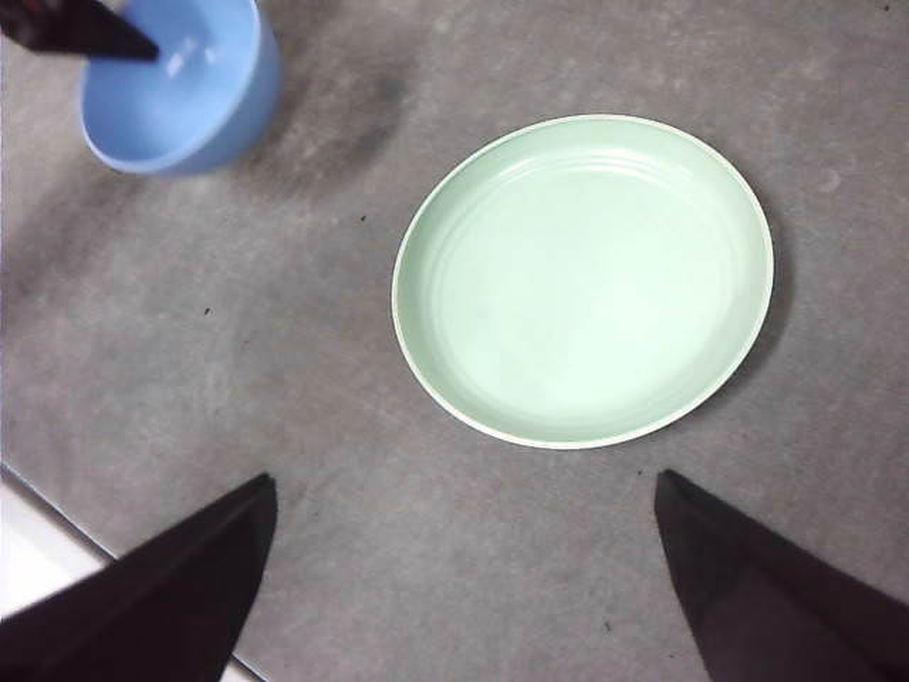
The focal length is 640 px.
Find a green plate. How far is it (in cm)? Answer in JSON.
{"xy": [583, 277], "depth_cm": 36.0}
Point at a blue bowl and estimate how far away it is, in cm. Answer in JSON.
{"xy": [178, 78], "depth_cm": 45.5}
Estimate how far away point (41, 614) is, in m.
0.076
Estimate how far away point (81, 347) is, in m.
0.451
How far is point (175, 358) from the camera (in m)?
0.424
